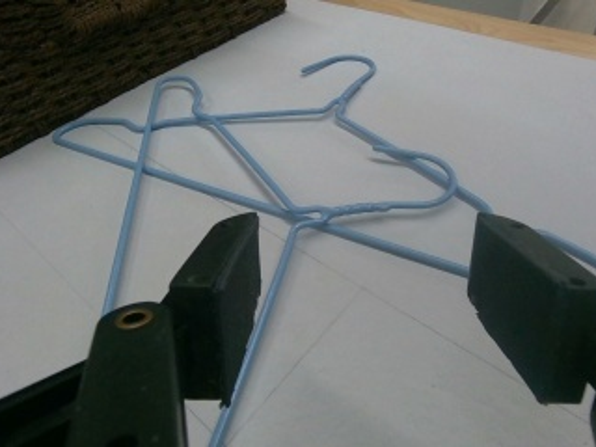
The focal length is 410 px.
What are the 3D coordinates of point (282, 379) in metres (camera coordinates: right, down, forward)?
(-0.006, 0.068, 0.177)

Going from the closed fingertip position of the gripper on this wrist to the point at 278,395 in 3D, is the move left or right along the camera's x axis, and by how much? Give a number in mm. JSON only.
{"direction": "left", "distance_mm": 25}

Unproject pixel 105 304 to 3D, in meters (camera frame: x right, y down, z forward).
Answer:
(-0.098, 0.041, 0.214)

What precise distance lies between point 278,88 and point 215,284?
0.300 meters

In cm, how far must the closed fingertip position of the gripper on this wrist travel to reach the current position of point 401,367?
8.7

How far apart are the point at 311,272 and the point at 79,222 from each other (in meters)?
0.154

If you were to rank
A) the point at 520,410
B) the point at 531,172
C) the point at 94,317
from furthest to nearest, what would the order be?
the point at 531,172 → the point at 94,317 → the point at 520,410

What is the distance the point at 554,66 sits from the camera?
0.320 meters

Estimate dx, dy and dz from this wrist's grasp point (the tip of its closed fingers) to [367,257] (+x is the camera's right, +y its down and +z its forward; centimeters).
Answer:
(2.0, 1.2, 10.3)

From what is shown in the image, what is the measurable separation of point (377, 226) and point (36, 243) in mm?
204

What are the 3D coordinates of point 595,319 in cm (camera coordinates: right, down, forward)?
(5.1, 1.7, 6.6)

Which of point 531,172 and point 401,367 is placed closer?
point 401,367

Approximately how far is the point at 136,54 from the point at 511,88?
315 mm

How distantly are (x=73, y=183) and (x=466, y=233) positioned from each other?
0.850 ft

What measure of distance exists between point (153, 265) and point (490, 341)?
17.7 centimetres

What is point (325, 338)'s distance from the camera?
0.187m

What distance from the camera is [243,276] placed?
0.084 metres

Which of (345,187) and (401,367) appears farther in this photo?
(345,187)

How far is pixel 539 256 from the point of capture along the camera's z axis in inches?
2.98

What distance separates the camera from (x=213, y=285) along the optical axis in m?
0.071

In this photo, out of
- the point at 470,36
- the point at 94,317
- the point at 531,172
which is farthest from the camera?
the point at 470,36

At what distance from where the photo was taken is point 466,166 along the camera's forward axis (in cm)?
25.2

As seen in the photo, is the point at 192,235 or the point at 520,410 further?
the point at 192,235

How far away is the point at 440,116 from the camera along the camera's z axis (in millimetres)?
292

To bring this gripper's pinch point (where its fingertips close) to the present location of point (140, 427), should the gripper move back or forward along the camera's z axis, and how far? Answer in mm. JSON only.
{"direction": "back", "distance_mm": 62}

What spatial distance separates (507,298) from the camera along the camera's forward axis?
0.082m

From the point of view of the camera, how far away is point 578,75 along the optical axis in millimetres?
306
